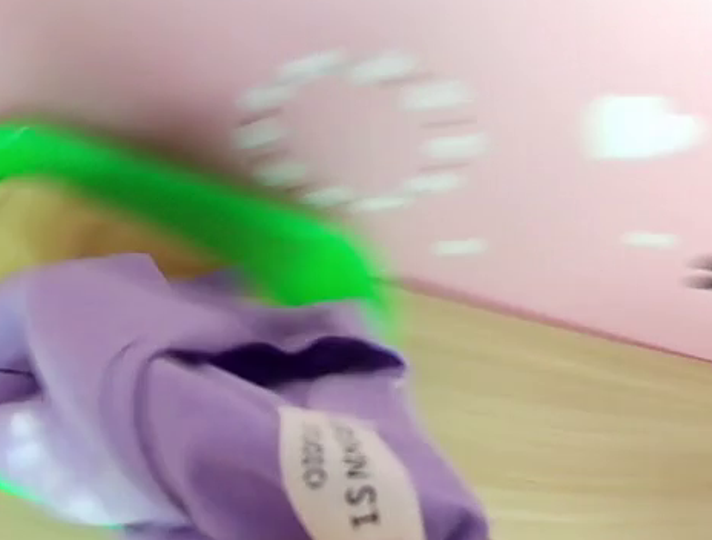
Find the difference in distance from the camera, point 424,338 versus point 344,121. (in cm) 15.1 centimetres.
What distance is point 158,100 from the camera at? (in cm) 46.4 centimetres.
Of point 66,22 and point 491,272, which has the smaller depth? Point 66,22.
Is point 235,46 nearer the camera than point 441,171, or is it the reverse? Point 235,46.
